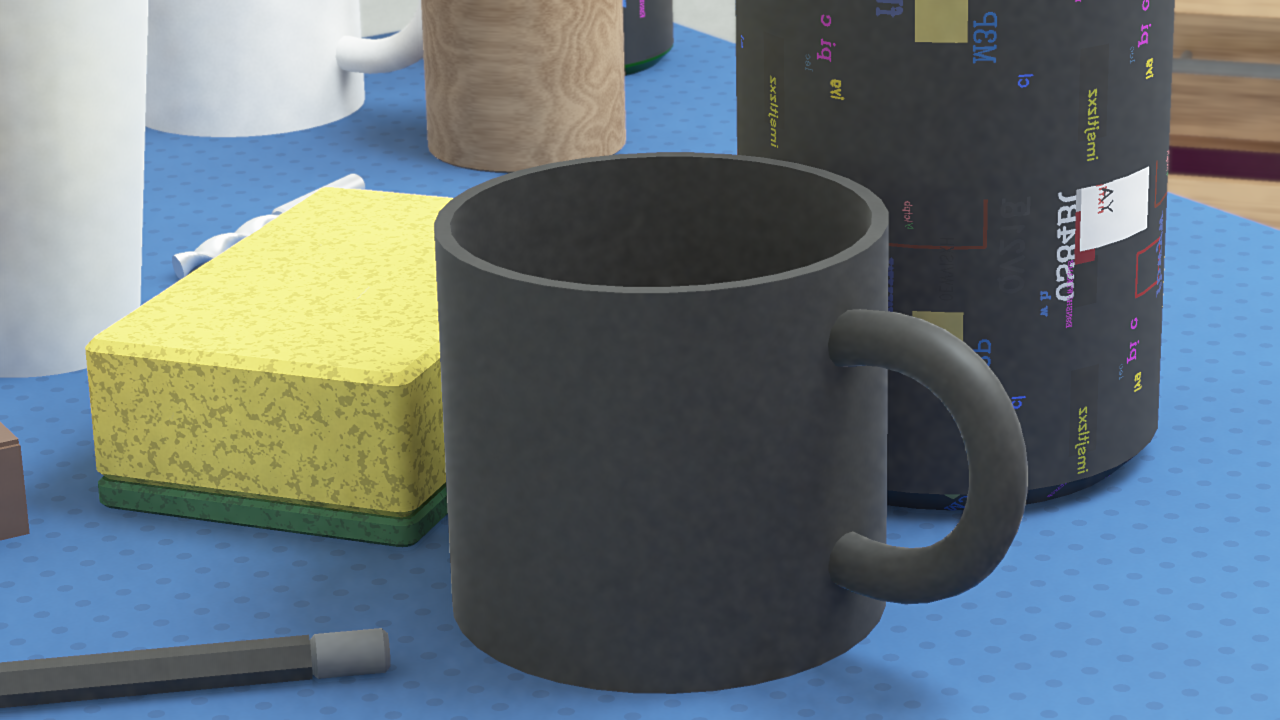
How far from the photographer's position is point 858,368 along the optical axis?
1.748ft

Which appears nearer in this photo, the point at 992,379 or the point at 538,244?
the point at 992,379

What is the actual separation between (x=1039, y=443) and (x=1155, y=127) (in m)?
0.066

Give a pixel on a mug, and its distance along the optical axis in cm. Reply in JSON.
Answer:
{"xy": [690, 422], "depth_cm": 51.7}

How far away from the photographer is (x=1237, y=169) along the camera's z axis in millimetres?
2464

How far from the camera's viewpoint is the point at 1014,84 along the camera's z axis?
1.873ft

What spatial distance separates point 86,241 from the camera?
683mm

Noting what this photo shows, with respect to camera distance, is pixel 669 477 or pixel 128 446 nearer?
pixel 669 477

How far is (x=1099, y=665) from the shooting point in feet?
1.776

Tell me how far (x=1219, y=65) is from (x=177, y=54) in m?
1.433

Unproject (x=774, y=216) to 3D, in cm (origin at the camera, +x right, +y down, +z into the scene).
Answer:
(2.6, -2.7, 57.9)

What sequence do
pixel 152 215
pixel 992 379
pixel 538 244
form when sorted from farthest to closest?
pixel 152 215, pixel 538 244, pixel 992 379

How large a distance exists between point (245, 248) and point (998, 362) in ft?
0.564

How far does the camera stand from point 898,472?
601mm

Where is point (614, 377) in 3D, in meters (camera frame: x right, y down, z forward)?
(-0.004, 0.003, 0.515)

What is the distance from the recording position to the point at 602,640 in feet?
1.749

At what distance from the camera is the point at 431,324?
610 mm

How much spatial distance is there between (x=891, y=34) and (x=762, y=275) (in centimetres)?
5.3
